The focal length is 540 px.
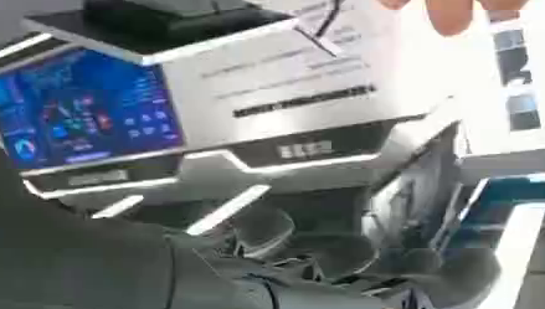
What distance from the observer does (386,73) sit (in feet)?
15.143

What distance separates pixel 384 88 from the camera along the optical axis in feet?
15.286

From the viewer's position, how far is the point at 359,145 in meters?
4.894

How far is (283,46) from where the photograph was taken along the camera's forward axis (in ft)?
15.639

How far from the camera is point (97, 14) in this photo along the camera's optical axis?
1.050m

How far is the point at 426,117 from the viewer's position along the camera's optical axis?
15.290 ft

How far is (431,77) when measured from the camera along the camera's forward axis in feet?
14.949

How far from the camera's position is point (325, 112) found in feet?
15.962

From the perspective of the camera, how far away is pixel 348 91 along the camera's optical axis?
4.757 m

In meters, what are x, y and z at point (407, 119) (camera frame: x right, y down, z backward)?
(1.216, -0.312, -4.708)
